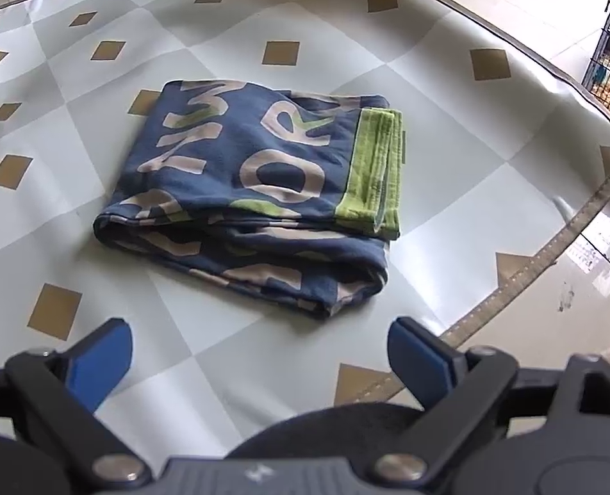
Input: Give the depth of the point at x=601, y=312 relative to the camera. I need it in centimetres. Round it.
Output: 65
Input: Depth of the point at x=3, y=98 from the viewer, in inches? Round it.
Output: 23
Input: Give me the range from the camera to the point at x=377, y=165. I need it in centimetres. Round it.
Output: 43
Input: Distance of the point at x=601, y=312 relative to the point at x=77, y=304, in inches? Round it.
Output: 28
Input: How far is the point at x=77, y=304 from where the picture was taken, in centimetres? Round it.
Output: 36
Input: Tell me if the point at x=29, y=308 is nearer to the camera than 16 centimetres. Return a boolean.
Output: false
